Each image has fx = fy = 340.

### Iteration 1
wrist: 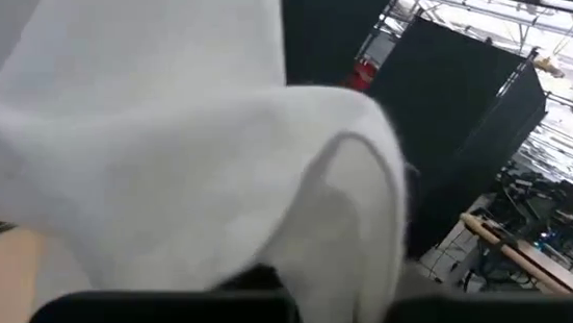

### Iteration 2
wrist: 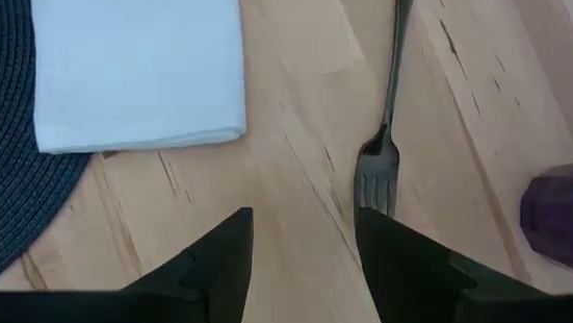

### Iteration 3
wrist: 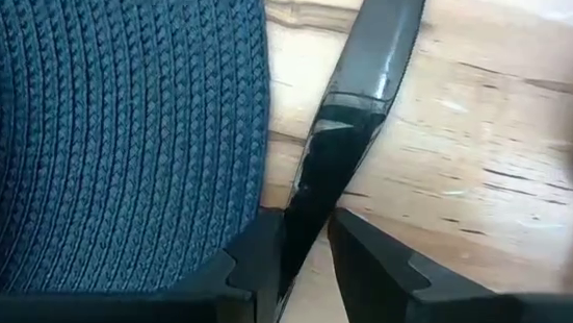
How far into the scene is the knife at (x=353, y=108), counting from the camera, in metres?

0.11 m

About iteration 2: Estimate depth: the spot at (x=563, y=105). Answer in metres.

0.22 m

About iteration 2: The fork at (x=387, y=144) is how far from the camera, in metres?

0.21 m

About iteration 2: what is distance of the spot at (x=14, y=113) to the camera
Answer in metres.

0.20 m

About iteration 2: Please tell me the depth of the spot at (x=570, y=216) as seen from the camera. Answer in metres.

0.17 m

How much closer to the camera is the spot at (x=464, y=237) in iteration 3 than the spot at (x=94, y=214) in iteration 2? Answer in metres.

0.09 m

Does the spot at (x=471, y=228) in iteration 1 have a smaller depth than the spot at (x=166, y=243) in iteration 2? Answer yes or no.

no

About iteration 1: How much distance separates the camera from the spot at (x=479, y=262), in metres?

2.31 m

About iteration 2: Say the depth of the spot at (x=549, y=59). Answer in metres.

0.22 m

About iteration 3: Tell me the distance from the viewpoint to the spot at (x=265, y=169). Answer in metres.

0.11 m

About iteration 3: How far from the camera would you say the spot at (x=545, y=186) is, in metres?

0.11 m

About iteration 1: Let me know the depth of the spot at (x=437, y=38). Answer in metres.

2.42 m

